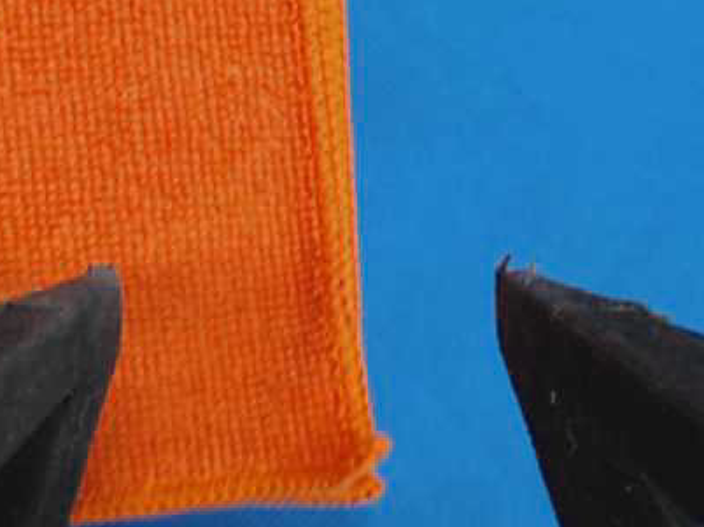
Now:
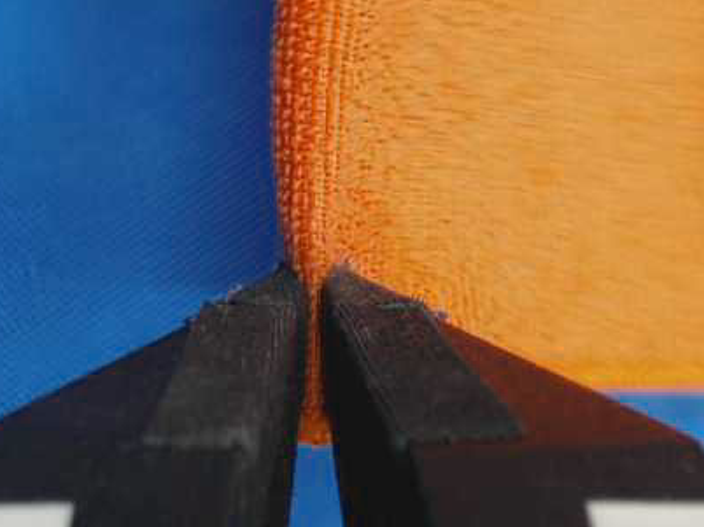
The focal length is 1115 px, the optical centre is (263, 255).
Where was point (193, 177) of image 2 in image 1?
out of view
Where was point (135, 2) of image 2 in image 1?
out of view
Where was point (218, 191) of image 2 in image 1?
out of view
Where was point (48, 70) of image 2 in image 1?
out of view
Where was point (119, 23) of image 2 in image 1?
out of view
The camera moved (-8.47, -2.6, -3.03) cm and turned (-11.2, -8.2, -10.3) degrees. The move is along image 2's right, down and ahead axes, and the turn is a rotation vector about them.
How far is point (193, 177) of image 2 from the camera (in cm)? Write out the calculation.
Match in image 1: out of view, so can't triangulate
Depth ≈ 22.0 cm
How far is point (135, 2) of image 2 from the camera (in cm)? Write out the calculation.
Match in image 1: out of view, so can't triangulate
Depth ≈ 21.6 cm
